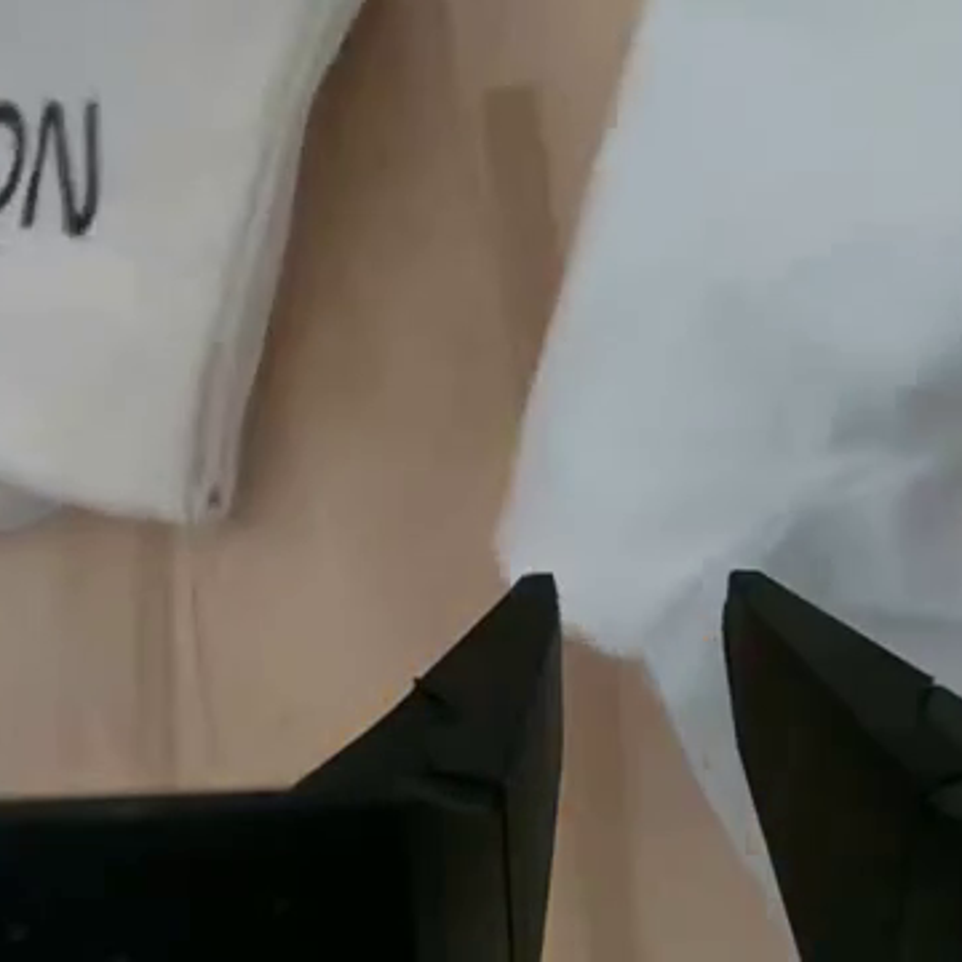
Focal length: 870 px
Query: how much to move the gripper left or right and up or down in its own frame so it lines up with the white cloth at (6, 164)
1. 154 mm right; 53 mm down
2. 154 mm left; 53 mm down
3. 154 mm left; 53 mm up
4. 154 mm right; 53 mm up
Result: 3
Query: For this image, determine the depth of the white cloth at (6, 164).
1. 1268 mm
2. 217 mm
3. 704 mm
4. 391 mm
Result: 2
